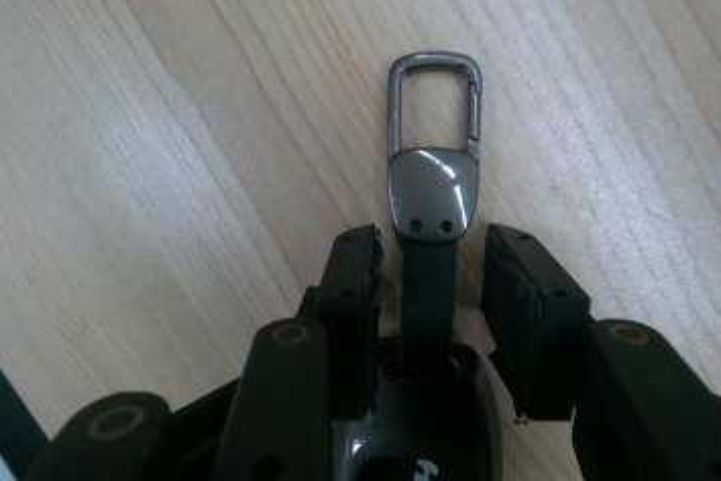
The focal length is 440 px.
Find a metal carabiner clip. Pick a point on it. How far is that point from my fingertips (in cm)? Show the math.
Where the fingertips would meet: at (429, 261), depth ≈ 11.2 cm
Metal carabiner clip: at (432, 172), depth ≈ 8.8 cm
Forward = object depth − fingertip depth = 8.8 − 11.2 = -2.4 cm
Right of the fingertips ≈ -0.1 cm
Down from the fingertips ≈ -1.9 cm
Distance = √(forward² + right² + down²) = √((-2.4)² + (-0.1)² + (-1.9)²) = 3.1 cm
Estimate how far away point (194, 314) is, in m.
0.117
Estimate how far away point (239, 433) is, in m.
0.050
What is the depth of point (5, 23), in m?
0.112
